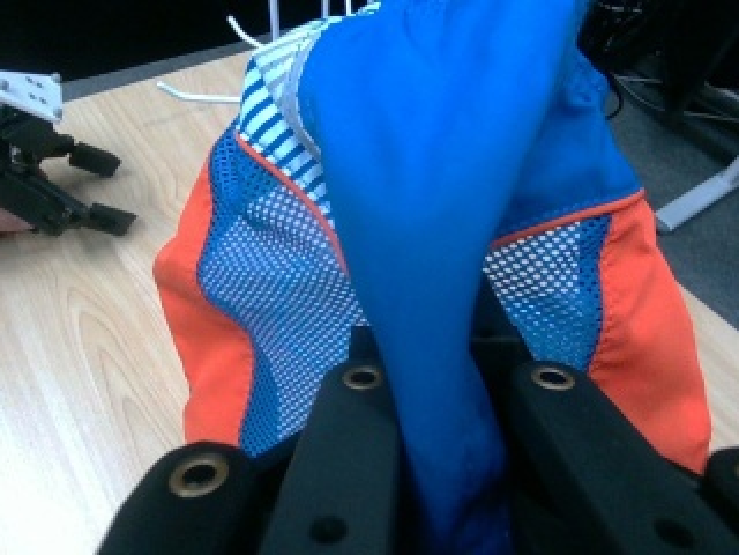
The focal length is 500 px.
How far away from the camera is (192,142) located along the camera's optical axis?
0.544 metres

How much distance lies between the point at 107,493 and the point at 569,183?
35.4cm

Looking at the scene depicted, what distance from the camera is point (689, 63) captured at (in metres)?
1.638

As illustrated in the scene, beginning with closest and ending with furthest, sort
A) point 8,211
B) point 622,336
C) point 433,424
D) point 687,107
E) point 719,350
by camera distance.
point 433,424 → point 622,336 → point 8,211 → point 719,350 → point 687,107

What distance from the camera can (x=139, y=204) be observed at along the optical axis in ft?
1.593

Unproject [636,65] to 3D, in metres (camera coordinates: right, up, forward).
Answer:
(1.022, 0.810, 1.893)

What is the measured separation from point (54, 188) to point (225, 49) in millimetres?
1446

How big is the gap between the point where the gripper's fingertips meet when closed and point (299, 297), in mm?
27

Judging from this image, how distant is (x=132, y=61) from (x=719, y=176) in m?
1.824

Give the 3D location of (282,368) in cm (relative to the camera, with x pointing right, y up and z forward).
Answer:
(-2.0, -2.1, 11.6)

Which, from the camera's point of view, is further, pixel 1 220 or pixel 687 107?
pixel 687 107

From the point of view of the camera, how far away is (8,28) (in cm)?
129.0

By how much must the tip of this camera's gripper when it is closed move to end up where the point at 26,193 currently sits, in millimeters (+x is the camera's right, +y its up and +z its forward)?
(-272, 71, 272)

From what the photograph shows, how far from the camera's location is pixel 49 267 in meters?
0.433

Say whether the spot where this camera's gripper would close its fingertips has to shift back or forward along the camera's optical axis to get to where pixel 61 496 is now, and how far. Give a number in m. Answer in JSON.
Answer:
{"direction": "forward", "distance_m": 0.219}

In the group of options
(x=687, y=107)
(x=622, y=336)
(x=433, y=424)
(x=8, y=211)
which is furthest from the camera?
(x=687, y=107)

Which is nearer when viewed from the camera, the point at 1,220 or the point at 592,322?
the point at 592,322

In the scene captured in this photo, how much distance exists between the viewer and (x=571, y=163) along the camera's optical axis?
0.369ft

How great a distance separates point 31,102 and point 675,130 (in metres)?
1.895

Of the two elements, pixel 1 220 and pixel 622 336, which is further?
pixel 1 220

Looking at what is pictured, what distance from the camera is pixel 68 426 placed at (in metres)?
0.358

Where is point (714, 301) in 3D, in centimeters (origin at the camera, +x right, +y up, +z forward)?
(88.7, -6.3, 126.7)

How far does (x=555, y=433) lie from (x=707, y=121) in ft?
7.004

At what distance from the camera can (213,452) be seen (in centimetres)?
6.2

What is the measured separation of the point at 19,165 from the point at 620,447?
0.458 m

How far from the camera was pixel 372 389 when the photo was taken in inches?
2.87

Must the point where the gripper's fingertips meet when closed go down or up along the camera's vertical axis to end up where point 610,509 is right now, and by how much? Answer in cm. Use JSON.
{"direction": "down", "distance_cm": 1.7}
